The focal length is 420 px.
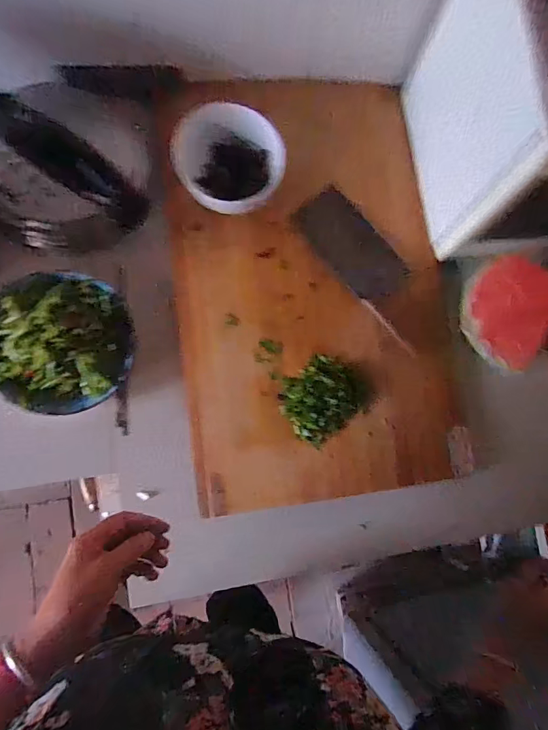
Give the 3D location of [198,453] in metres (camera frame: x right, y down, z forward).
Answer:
(-0.110, 0.132, 0.617)

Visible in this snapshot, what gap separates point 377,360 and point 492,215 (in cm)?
24.7

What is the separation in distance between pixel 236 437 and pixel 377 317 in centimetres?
28.9

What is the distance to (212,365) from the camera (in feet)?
2.060

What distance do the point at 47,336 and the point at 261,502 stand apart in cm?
36.8

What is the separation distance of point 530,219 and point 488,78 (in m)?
0.250

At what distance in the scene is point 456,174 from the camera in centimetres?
63.3

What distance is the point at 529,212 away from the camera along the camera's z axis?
0.707 m

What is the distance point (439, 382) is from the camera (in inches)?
25.79

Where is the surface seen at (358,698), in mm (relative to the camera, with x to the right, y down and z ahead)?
(61, 244, 280)

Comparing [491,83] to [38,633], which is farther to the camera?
[491,83]

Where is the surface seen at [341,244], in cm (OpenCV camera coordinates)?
(11.0, -19.0, 69.8)

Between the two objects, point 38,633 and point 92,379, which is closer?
point 38,633

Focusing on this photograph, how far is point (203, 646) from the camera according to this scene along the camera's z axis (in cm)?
29.0

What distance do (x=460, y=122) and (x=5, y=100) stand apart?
620mm

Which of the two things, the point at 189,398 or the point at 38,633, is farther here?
the point at 189,398

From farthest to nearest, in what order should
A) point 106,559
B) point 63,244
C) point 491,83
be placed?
point 63,244 > point 491,83 > point 106,559

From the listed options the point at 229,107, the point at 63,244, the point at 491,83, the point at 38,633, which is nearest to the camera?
the point at 38,633

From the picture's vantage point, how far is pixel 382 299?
2.221 feet

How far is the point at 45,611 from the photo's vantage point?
13.64 inches

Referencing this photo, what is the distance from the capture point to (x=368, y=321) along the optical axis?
26.49 inches

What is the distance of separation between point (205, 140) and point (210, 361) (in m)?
0.304

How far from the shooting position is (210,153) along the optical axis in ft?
2.116
